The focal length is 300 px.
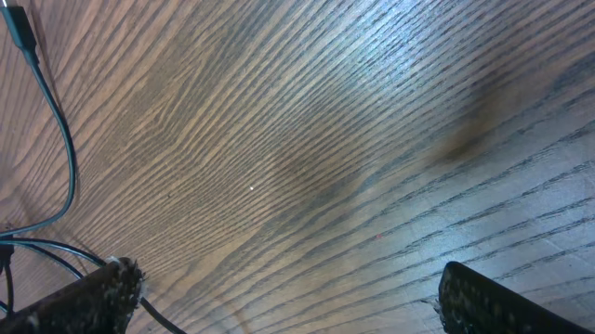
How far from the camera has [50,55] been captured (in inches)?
8.00

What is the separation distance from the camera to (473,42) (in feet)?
0.350

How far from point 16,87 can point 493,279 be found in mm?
340

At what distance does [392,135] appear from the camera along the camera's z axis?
0.130m

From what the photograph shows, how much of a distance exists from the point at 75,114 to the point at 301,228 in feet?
0.599

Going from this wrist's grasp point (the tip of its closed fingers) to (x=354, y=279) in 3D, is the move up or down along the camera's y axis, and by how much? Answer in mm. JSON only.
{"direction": "down", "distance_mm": 28}

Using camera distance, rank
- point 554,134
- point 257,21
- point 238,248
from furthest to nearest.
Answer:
point 238,248 → point 257,21 → point 554,134

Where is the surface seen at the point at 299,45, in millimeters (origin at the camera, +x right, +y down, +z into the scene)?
(2, -53, 132)

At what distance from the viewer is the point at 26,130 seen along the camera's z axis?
0.249 m

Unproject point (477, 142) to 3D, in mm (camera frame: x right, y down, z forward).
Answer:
(71, -9, 117)

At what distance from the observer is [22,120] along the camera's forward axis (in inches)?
9.69

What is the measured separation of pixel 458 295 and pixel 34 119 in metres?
0.306

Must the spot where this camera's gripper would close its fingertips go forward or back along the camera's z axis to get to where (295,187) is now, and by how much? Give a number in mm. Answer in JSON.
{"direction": "forward", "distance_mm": 65}

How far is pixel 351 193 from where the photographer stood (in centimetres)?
14.7

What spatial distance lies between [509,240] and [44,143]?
32.2 centimetres

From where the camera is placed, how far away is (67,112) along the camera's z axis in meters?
0.218

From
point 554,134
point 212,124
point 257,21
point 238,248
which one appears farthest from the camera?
point 238,248

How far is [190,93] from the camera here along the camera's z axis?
0.166m

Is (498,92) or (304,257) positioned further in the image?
(304,257)

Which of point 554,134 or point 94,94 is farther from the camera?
point 94,94

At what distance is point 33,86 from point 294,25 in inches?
8.48

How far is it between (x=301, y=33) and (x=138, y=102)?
0.378 feet

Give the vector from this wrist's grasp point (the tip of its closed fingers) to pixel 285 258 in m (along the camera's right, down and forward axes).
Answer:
(-0.005, 0.020, 0.085)

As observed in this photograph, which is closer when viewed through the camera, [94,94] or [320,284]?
[320,284]

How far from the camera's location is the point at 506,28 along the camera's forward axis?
0.102 metres

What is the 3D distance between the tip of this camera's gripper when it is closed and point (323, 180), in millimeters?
64

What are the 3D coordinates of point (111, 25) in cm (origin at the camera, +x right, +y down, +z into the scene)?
(-10.6, -8.1, 17.2)
